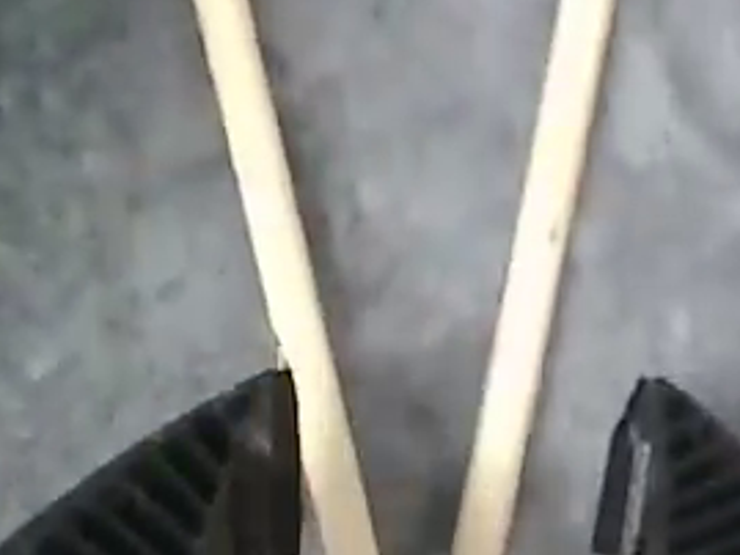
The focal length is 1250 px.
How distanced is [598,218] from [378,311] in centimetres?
2.9

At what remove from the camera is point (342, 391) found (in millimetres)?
149

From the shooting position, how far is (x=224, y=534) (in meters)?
0.114

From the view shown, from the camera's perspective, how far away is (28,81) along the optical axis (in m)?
0.146

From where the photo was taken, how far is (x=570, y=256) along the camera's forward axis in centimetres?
15.0

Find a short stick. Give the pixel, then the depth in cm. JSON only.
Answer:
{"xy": [537, 218], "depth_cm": 14.8}

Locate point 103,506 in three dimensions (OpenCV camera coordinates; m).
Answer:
(-0.023, 0.020, 0.108)

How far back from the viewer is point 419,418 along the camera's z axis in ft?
0.491

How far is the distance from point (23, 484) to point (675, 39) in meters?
0.094

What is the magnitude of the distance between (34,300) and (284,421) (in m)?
0.040

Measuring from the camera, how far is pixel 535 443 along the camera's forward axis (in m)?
0.151

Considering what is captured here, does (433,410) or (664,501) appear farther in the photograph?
(433,410)

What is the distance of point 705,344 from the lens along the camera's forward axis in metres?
0.151

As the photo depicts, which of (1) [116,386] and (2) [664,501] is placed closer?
(2) [664,501]

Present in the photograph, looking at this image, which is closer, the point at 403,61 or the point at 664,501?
the point at 664,501

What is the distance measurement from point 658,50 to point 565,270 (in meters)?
0.029

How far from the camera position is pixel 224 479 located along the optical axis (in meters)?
0.115

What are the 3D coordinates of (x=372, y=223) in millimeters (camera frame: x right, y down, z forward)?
(0, -6, 148)

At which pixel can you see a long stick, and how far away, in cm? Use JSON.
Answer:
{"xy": [207, 23], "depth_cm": 14.5}
